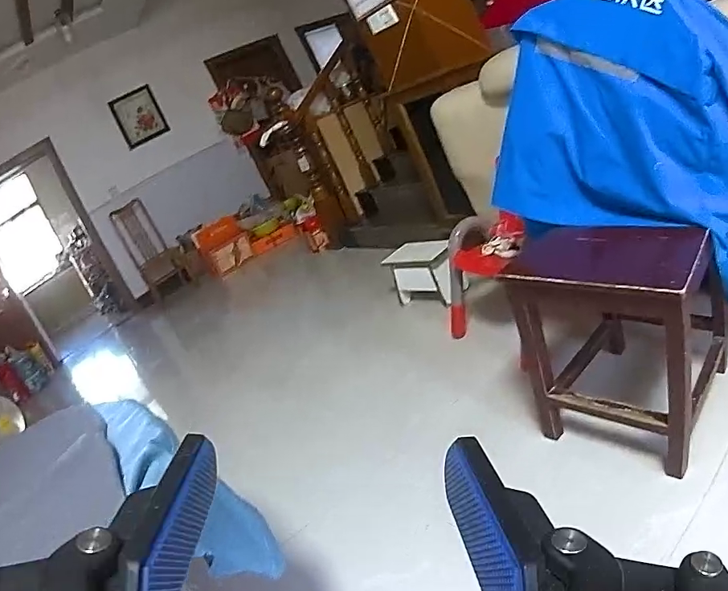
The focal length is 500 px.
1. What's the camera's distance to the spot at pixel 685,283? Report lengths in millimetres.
675mm
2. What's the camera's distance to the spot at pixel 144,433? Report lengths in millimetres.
635mm
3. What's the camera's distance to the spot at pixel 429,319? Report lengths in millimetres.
1966mm
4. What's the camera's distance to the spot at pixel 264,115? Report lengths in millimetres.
5162mm
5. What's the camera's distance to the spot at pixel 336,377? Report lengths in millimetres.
1851mm
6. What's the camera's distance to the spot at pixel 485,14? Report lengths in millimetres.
2341mm
